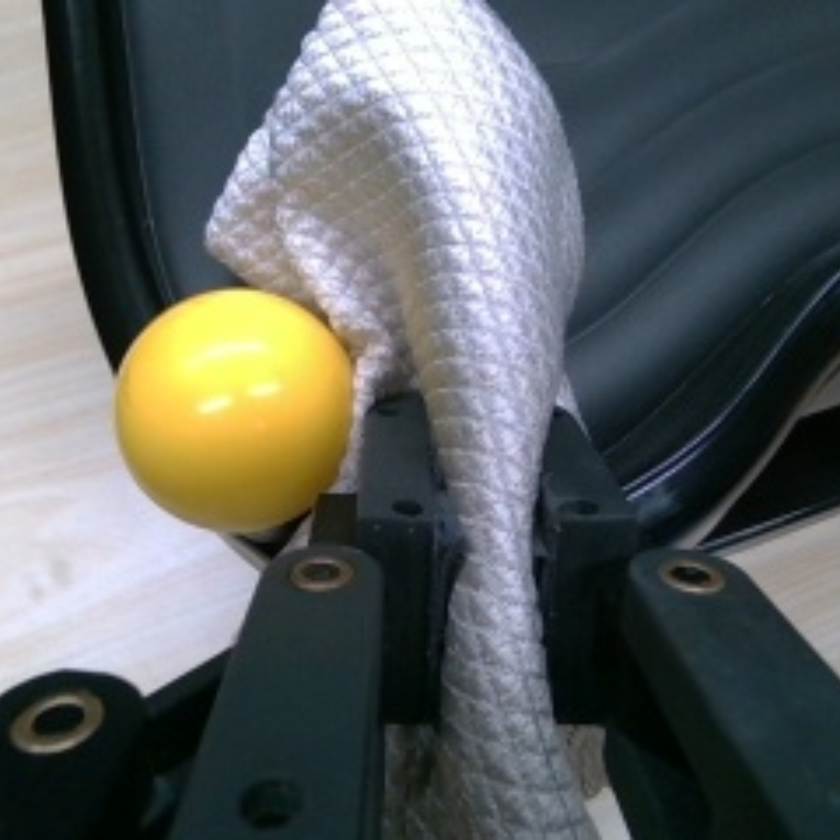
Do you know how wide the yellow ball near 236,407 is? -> about 3.5 cm
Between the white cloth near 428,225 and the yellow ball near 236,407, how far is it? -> about 3.6 cm
